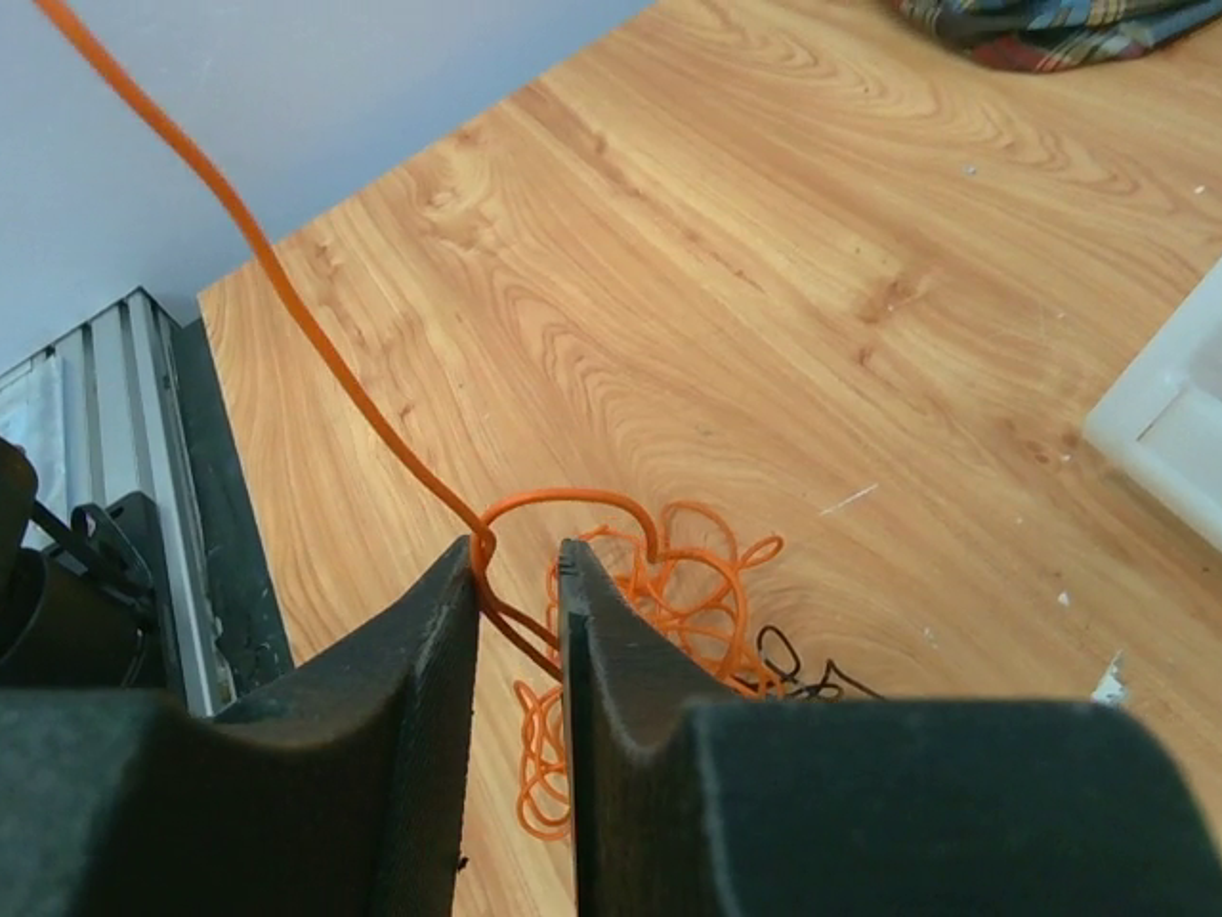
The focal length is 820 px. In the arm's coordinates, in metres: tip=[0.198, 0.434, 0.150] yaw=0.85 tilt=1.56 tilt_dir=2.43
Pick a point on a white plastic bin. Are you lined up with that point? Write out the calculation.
White plastic bin: at (1201, 415)
Where the gripper would land if it went straight down: (689, 791)
Error right in the picture ≈ 0.155 m
Error up in the picture ≈ 0.067 m
Picture right, in the arm's axes = (cos(yaw), sin(yaw)) = (cos(0.85), sin(0.85)) = (0.660, 0.751)
Picture up, in the arm's axes = (-sin(yaw), cos(yaw)) = (-0.751, 0.660)
Move = error right × picture right + error up × picture up = 0.155 × (0.660, 0.751) + 0.067 × (-0.751, 0.660) = (0.052, 0.161) m
New position = tip + move = (0.198, 0.434) + (0.052, 0.161) = (0.250, 0.595) m
Distance to move = √(0.052² + 0.161²) = 0.169 m
Lined up (within 0.02 m)? 0.169 ≥ 0.02, so no
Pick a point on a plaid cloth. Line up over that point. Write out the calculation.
Plaid cloth: at (1037, 37)
Where the gripper would land if it went straight down: (689, 791)
Error right in the picture ≈ 0.199 m
Error up in the picture ≈ 0.310 m
Picture right, in the arm's axes = (cos(yaw), sin(yaw)) = (cos(0.85), sin(0.85)) = (0.660, 0.751)
Picture up, in the arm's axes = (-sin(yaw), cos(yaw)) = (-0.751, 0.660)
Move = error right × picture right + error up × picture up = 0.199 × (0.660, 0.751) + 0.310 × (-0.751, 0.660) = (-0.101, 0.354) m
New position = tip + move = (0.198, 0.434) + (-0.101, 0.354) = (0.097, 0.788) m
Distance to move = √((-0.101)² + 0.354²) = 0.368 m
Lined up before moving (within 0.02 m)? 0.368 ≥ 0.02, so no
